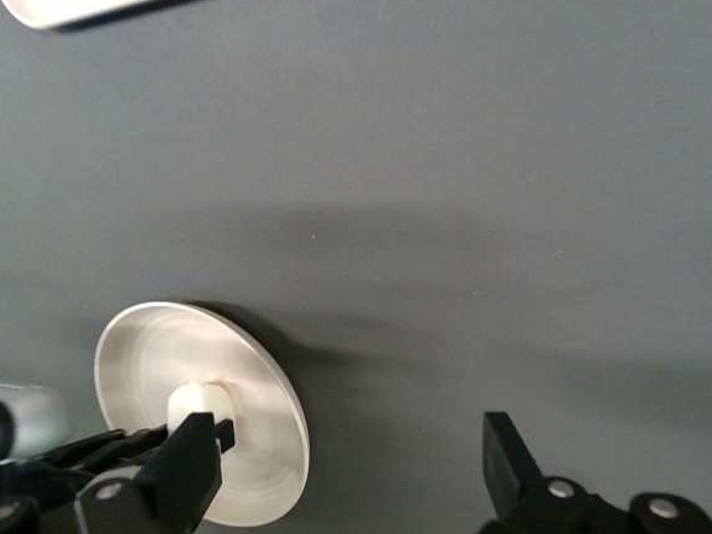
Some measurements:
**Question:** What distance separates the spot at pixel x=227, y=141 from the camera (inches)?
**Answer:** 12.4 in.

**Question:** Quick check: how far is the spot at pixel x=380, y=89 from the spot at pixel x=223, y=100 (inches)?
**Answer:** 4.2 in.

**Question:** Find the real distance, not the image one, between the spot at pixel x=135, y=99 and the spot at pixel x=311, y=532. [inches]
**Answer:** 14.5 in.

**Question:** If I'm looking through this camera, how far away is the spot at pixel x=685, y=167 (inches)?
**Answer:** 8.9 in.

